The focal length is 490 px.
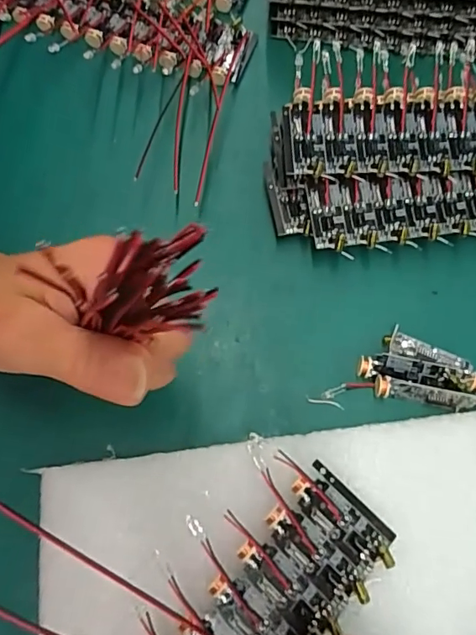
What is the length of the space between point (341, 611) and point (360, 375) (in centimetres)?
9.2

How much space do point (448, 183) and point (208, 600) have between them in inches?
8.37

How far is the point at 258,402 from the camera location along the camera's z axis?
23.0cm

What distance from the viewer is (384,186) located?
0.240 metres

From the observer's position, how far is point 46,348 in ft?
0.495

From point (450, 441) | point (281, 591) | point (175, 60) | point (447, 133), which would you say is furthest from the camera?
point (175, 60)

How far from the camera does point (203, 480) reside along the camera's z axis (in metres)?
0.208

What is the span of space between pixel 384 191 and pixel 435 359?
0.084m

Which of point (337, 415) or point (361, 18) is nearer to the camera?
point (337, 415)

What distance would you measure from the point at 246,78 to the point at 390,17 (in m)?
0.093

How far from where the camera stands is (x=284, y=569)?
7.79 inches

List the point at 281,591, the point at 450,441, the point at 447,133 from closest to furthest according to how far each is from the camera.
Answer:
1. the point at 281,591
2. the point at 450,441
3. the point at 447,133

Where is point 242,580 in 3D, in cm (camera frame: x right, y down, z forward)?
(0.2, 9.8, 19.7)

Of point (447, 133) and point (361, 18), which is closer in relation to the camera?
point (447, 133)

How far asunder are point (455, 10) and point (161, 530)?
12.41 inches

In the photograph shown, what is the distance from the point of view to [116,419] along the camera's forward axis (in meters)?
0.238

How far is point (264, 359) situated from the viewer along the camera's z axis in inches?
9.32

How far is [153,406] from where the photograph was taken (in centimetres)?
23.5

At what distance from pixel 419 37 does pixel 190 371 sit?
0.790 ft

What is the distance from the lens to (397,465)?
0.704ft

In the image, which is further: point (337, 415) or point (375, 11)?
point (375, 11)

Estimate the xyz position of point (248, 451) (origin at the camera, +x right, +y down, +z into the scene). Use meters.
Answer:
(0.004, 0.054, 0.211)

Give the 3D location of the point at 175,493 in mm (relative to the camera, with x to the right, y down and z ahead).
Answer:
(-25, 70, 208)
